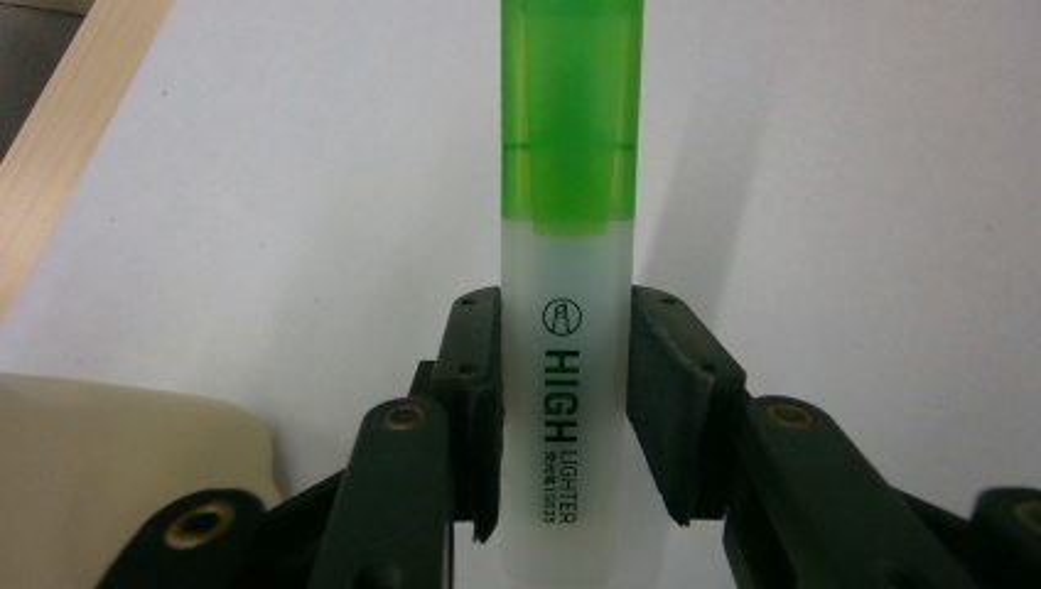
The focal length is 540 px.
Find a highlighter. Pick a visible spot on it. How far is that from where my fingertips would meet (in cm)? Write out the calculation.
Where the fingertips would meet: at (566, 330), depth ≈ 11.4 cm
Highlighter: at (573, 40), depth ≈ 7.7 cm
Ahead = object depth − fingertip depth = 7.7 − 11.4 = -3.7 cm
Right of the fingertips ≈ -0.2 cm
Down from the fingertips ≈ -4.4 cm
Total distance = √(ahead² + right² + down²) = √((-3.7)² + (-0.2)² + (-4.4)²) = 5.8 cm
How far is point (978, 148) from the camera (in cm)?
16.5
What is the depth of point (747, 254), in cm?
17.2
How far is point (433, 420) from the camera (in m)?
0.068
